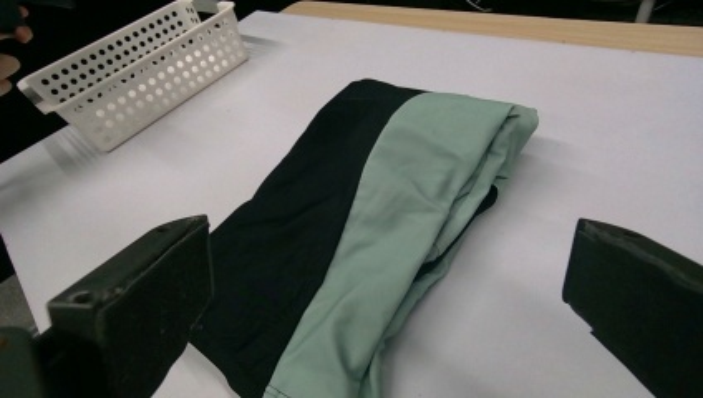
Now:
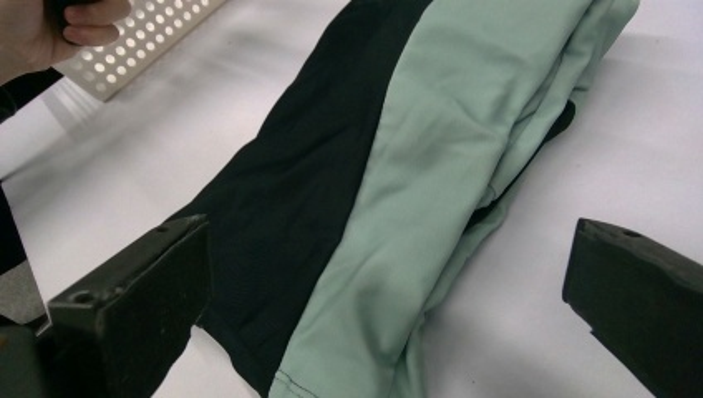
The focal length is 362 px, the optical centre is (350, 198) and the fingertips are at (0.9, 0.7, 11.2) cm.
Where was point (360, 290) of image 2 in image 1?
[336, 320]
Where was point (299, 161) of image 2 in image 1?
[292, 219]
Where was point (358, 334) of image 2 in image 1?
[334, 353]
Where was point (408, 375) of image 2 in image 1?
[370, 387]
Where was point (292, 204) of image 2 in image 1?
[285, 253]
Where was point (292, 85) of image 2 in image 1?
[287, 157]
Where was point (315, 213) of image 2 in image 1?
[303, 260]
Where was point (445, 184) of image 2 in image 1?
[402, 243]
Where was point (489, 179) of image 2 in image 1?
[434, 241]
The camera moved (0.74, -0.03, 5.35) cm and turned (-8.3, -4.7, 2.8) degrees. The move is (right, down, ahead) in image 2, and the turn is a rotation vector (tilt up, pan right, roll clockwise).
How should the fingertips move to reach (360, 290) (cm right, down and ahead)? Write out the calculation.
In image 1: (336, 320)
Lens distortion: small
With the camera's turn undone = (336, 320) rotated by (8.3, 4.7, -2.8) degrees = (370, 264)
Shift in y = 264 - 290 = -26 px
Pixels from centre = 264 - 198 = 66 px
Depth = (focal length × move down - pixels from centre × move ahead) / shift = (362 × (-0.03) - 66 × 5.35) / (-26) = (-10.86 - 353.1) / (-26) = -363.96 / (-26) = 14.0 cm
Right of the camera = (x - centre x) × depth / focal length = (360 - 350) × 14.0 / 362 = 0.4 cm
Down from the camera = (y - centre y) × depth / focal length = (290 - 198) × 14.0 / 362 = 3.6 cm
From the fingertips = (right, down, depth) - fingertips = (0.4, 3.6, 14.0) - (0.9, 0.7, 11.2) = (-0.5, 2.9, 2.8) cm
Between the fingers? no
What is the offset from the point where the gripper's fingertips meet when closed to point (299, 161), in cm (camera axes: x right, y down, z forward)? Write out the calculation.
In image 1: (292, 219)
Lens distortion: small
With the camera's turn undone = (292, 219) rotated by (8.3, 4.7, -2.8) degrees = (322, 169)
Shift in x = 322 - 299 = 23 px
Pixels from centre = 322 - 350 = -28 px
Depth = (focal length × move right - pixels from centre × move ahead) / shift = (362 × 0.74 - (-28) × 5.35) / 23 = (267.88 - (-149.8)) / 23 = 417.68 / 23 = 18.2 cm
Right of the camera = (x - centre x) × depth / focal length = (299 - 350) × 18.2 / 362 = -2.6 cm
Down from the camera = (y - centre y) × depth / focal length = (161 - 198) × 18.2 / 362 = -1.9 cm
From the fingertips = (right, down, depth) - fingertips = (-2.6, -1.9, 18.2) - (0.9, 0.7, 11.2) = (-3.5, -2.6, 7.0) cm
Between the fingers? no
